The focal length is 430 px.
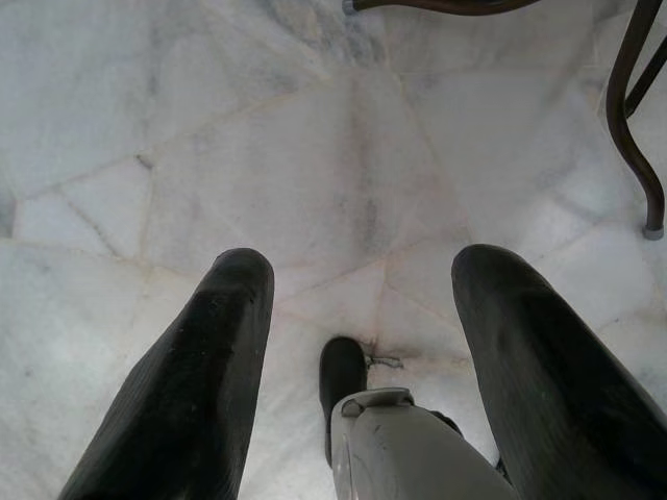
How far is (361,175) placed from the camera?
26.61 inches

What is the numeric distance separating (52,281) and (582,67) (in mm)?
934

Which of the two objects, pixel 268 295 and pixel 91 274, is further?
pixel 91 274

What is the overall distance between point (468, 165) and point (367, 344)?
0.33 meters

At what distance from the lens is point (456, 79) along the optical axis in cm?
70.5

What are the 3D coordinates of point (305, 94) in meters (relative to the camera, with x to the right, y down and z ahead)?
(-0.053, -0.253, 0.686)

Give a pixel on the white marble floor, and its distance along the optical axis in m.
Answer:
[261, 156], 0.672 m

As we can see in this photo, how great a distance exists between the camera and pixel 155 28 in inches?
27.06

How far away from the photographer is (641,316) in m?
0.68

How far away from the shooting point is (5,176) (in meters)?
0.65

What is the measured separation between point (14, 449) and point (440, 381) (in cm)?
64.2

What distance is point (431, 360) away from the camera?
2.132 feet

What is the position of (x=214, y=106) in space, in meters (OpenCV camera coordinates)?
(-0.199, -0.230, 0.677)

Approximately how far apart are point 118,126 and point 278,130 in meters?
0.26

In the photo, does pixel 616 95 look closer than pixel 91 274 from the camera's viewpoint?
Yes

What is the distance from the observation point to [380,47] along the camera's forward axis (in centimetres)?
70.2

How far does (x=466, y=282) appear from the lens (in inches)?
3.92
